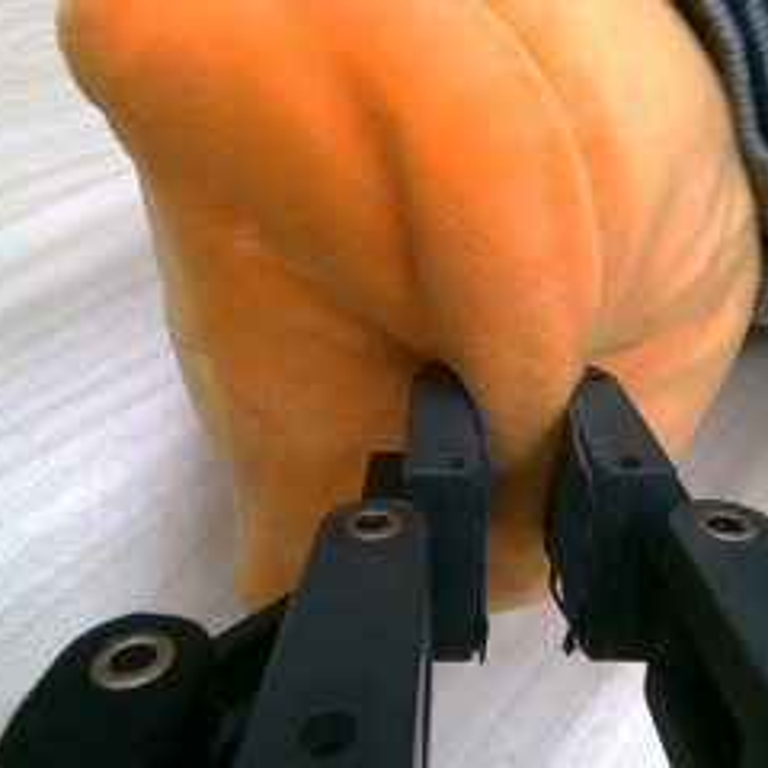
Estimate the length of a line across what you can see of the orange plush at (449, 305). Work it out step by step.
Real span ≈ 9.5 cm
Opposite edges: (168, 305), (750, 305)
Span in the image = 750 − 168 = 582 px
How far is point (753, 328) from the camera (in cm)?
24.0
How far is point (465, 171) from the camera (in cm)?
7.6
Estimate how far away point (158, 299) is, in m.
0.175
